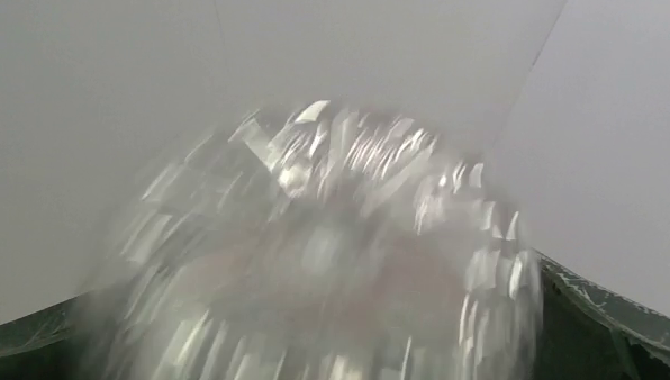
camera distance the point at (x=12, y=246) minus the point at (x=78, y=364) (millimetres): 202
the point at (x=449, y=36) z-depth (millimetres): 439
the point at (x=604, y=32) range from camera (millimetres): 516
